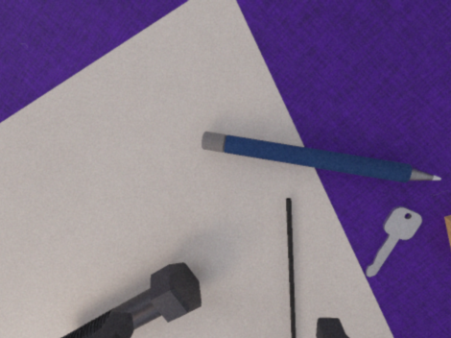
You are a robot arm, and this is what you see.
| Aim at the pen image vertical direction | up |
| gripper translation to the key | right: 102 millimetres, up: 32 millimetres, forward: 44 millimetres |
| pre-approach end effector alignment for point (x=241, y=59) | right: 7 millimetres, up: 132 millimetres |
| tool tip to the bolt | 45 millimetres |
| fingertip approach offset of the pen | 38 millimetres |
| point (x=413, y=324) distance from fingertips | 137 millimetres |
